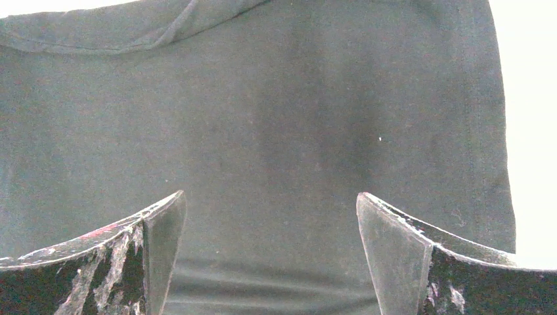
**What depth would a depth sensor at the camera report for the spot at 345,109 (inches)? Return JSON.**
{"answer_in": 8}

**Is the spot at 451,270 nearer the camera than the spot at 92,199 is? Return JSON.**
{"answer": true}

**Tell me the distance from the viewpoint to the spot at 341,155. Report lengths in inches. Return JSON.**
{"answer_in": 8}

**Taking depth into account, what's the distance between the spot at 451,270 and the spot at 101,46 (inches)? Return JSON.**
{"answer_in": 12}

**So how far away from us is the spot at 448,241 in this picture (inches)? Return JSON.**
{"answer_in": 3}

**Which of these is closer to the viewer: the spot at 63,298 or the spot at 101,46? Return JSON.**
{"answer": "spot at 63,298"}

